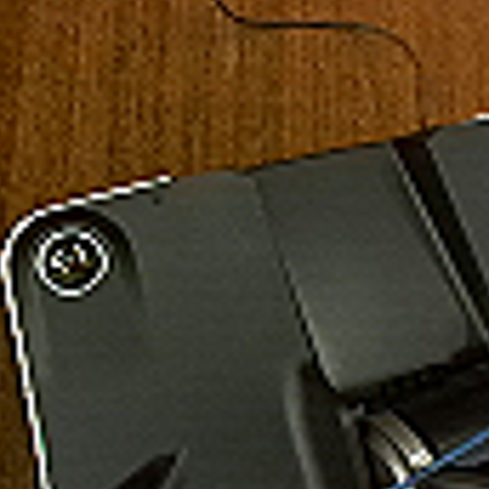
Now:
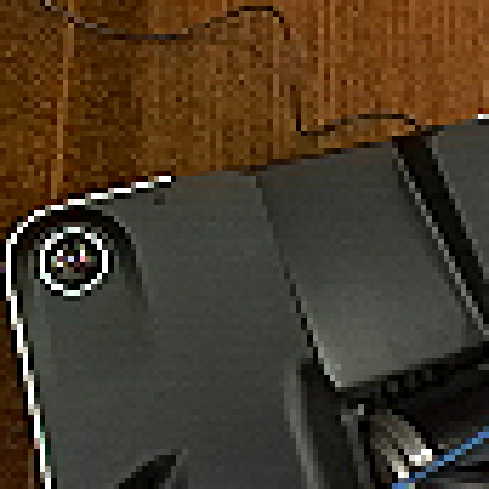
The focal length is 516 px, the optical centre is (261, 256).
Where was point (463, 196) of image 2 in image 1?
[463, 200]
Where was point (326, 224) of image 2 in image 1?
[326, 226]
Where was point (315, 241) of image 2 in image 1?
[315, 243]
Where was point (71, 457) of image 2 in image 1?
[71, 462]
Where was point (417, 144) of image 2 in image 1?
[417, 146]
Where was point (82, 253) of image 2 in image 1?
[82, 253]
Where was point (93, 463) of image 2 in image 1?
[93, 465]
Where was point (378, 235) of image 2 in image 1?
[377, 237]
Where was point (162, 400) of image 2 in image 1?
[162, 402]
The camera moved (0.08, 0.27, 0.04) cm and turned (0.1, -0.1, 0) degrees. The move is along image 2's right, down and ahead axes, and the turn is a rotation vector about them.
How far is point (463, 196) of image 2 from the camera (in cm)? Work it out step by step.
In image 1: (463, 200)
Lens distortion: small
Corrected for the turn = (463, 200) rotated by (-0.1, 0.1, 0) degrees = (464, 201)
Shift in y = 201 - 196 = 5 px, too small to triangulate
Depth ≈ 51.5 cm
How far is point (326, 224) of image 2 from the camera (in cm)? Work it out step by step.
In image 1: (326, 226)
Lens distortion: small
Corrected for the turn = (326, 226) rotated by (-0.1, 0.1, 0) degrees = (327, 227)
Shift in y = 227 - 224 = 3 px, too small to triangulate
Depth ≈ 51.6 cm
